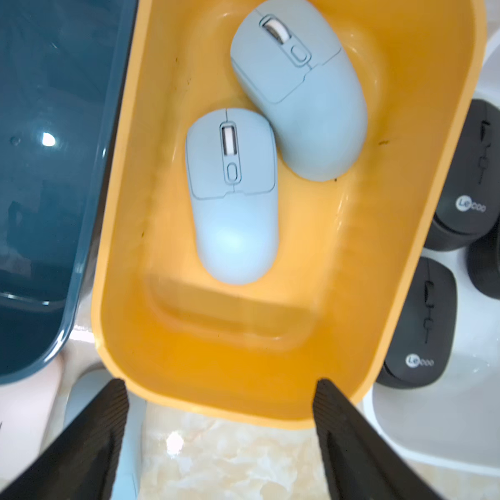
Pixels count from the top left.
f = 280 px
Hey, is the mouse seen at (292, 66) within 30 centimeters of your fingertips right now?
yes
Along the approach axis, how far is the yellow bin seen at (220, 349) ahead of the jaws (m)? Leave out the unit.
0.089
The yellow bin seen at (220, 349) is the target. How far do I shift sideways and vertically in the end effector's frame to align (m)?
0.003 to the left; 0.070 down
